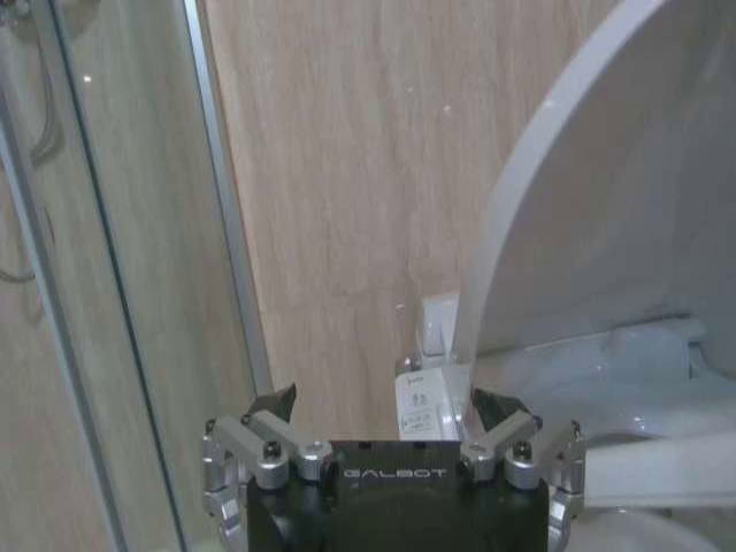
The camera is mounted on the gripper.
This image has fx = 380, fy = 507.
Is the point at x=52, y=116 at a shallower depth than the point at x=77, y=520?
[a] No [b] Yes
b
how far away is the point at x=382, y=429 from the camera in this shot
[a] 219 mm [b] 456 mm [c] 951 mm
c
Could you work out the distance between the point at x=382, y=429 and the point at x=192, y=359?
[a] 921 mm [b] 123 mm [c] 471 mm [d] 241 mm
c
how far away is the point at x=192, y=359 from the camera in this shot
[a] 864 mm [b] 1738 mm [c] 1226 mm
a
From the camera's point of view, is the point at x=263, y=236 more than 2000 mm away?
[a] No [b] Yes
a
